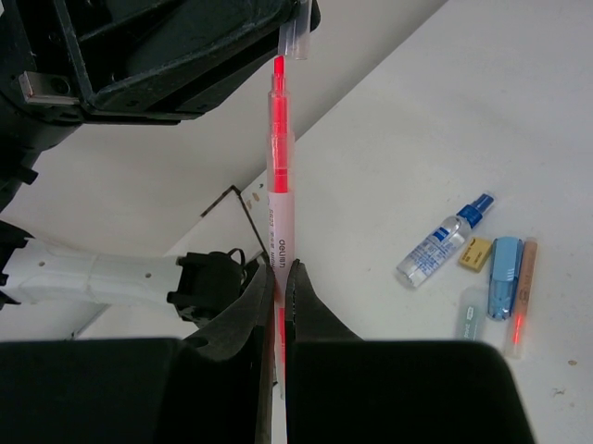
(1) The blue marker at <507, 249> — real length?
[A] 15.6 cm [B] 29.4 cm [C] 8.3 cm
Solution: [C] 8.3 cm
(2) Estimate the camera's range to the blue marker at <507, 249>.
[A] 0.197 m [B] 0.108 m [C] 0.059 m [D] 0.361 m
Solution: [D] 0.361 m
